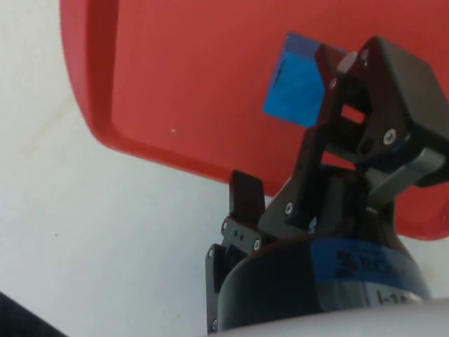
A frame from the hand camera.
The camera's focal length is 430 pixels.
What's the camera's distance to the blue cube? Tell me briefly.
Looks like 30.2 centimeters.
